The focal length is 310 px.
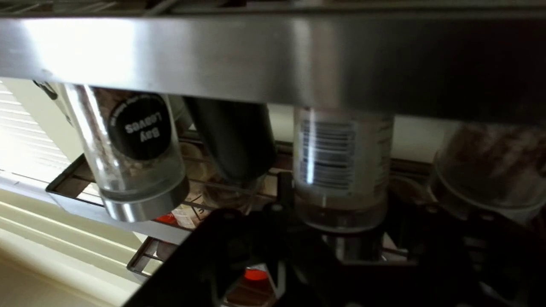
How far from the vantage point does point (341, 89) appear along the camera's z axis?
0.257 feet

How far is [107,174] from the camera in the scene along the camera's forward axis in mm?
143

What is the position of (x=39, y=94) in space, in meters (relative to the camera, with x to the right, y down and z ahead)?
(-0.196, -0.051, 0.260)

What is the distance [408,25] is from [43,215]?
1.105 meters

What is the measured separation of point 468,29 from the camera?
0.060m

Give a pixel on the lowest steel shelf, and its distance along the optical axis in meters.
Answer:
[192, 60], 0.089 meters

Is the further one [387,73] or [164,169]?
[164,169]

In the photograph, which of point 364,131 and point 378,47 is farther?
point 364,131

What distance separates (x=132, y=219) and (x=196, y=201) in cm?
6.0

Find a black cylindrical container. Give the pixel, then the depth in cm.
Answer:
[234, 136], 15.4 cm

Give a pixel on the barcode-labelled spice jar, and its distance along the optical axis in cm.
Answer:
[328, 158], 12.0 cm

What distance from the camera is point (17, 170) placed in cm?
79.6

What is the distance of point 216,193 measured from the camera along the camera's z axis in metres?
0.216

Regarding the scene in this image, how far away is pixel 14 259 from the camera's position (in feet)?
5.071

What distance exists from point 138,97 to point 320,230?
0.095 metres

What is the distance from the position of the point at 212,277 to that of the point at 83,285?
59.77 inches

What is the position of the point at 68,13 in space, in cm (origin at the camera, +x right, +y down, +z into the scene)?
(-6.5, -4.4, 9.8)

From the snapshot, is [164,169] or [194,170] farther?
[194,170]

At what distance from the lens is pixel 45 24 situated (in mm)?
102

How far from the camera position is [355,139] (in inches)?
4.52

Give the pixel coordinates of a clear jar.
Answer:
(490, 170)
